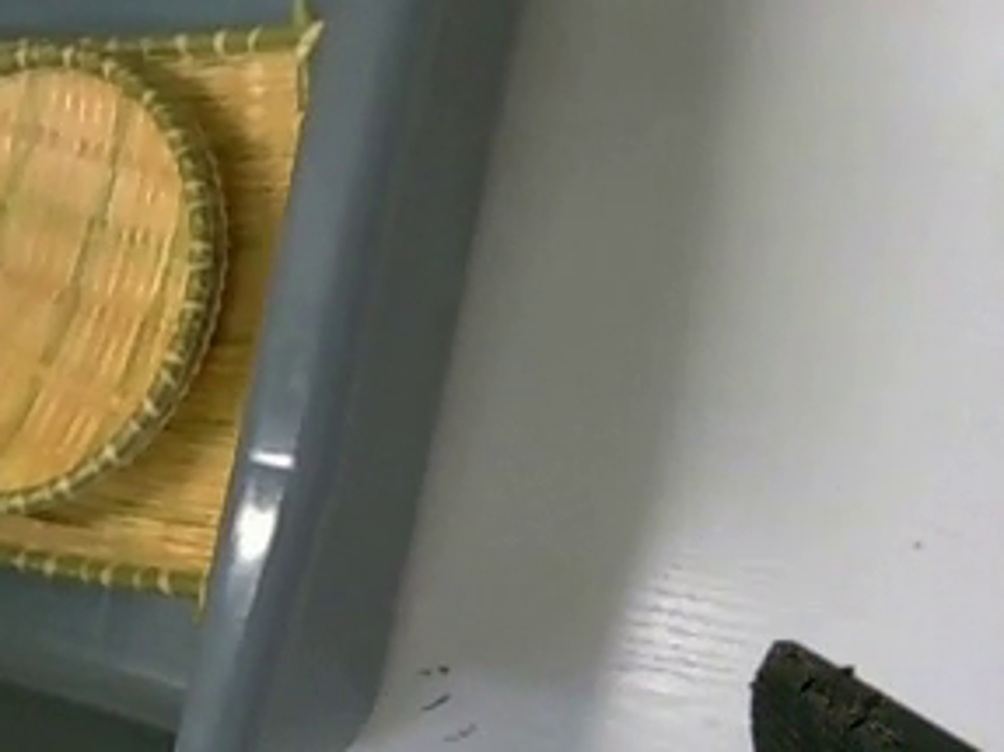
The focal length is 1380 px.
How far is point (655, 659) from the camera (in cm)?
43.7
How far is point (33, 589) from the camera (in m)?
0.540
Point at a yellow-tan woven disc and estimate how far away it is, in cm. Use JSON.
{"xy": [36, 246], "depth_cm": 52.0}
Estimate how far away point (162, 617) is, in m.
0.512
